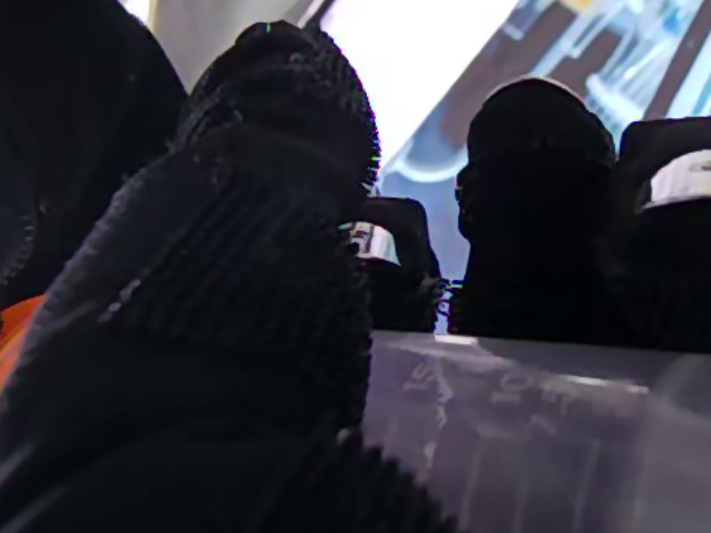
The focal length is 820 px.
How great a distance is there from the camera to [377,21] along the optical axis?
135.6cm

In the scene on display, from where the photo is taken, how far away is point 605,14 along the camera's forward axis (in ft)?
3.100

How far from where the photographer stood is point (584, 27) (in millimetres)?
965

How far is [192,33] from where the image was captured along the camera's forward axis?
6.768 ft

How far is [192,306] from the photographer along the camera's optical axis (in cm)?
7.2

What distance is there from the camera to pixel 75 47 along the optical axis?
0.674 ft

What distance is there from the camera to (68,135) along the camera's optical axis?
0.663 ft

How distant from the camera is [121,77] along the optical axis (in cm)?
21.1

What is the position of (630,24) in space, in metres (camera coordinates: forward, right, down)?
(0.917, 0.327, -0.289)

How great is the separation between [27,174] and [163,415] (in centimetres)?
14.3

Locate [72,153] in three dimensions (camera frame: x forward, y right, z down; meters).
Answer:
(0.203, -0.063, -0.027)

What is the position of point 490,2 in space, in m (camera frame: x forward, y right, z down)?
(1.108, 0.188, -0.369)

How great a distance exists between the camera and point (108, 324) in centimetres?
7.1

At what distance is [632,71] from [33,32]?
0.825 m
